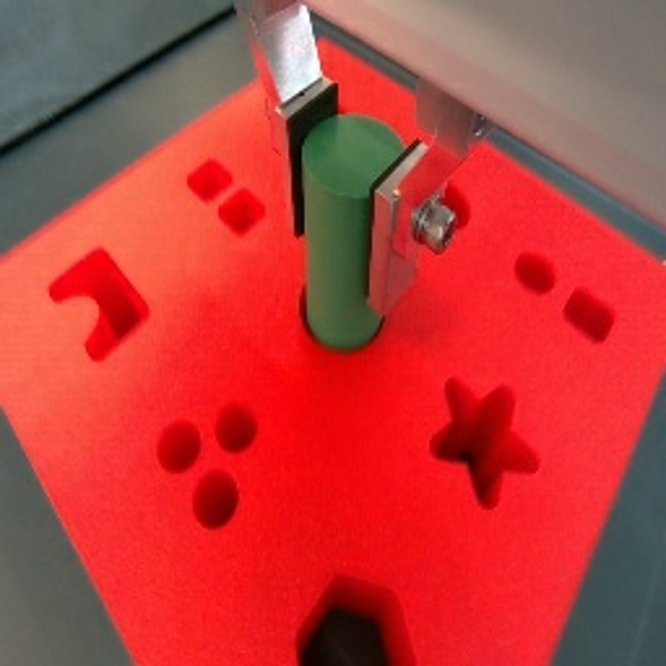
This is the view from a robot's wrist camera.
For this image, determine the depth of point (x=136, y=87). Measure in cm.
That's 31.6 centimeters.
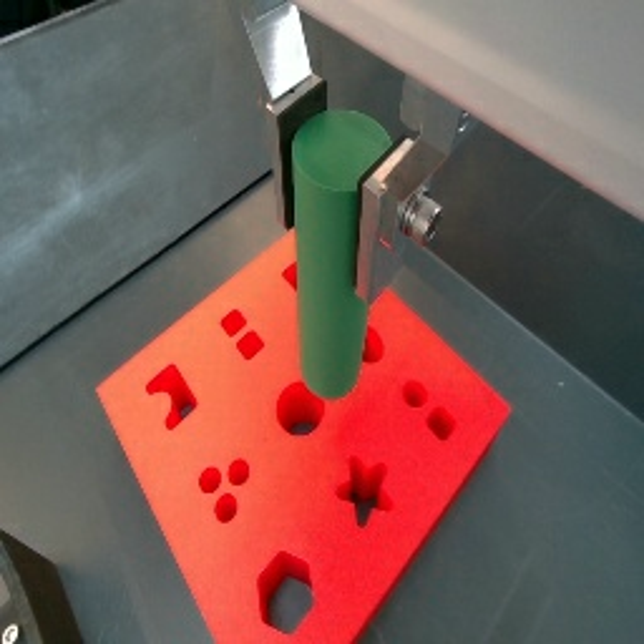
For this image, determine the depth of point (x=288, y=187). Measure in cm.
That's 13.6 centimeters.
